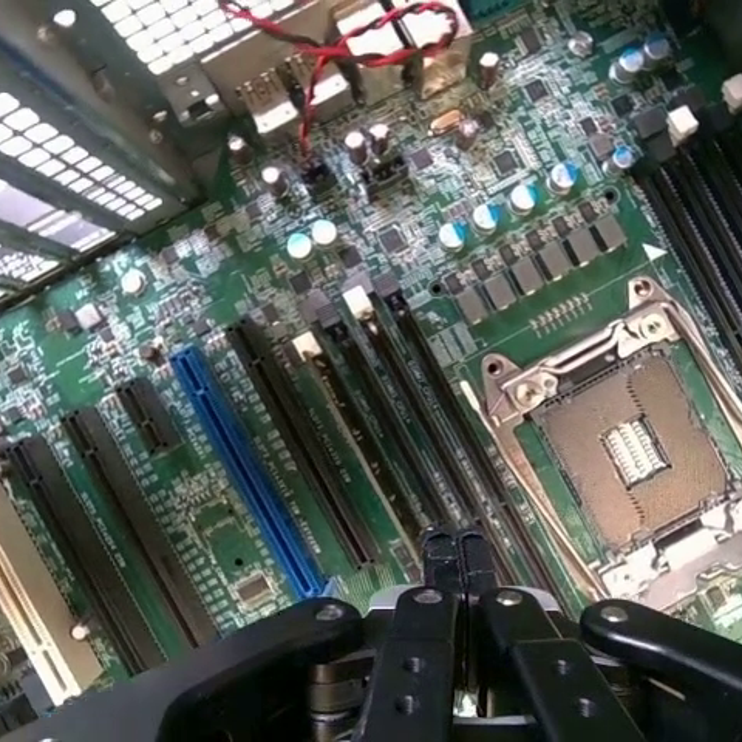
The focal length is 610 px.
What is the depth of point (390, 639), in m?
0.09
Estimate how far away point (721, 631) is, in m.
0.20
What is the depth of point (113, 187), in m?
0.16
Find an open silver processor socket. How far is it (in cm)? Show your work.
Position in the image: (628, 439)
Edges: (578, 342), (710, 571)
Span in the image = sqrt((710 - 578)^2 + (571 - 342)^2) = 264 px
True span ≈ 8.5 cm
Distance from the camera = focal length * true span / span in the image = 610 * 8.5 / 264 = 19.6 cm
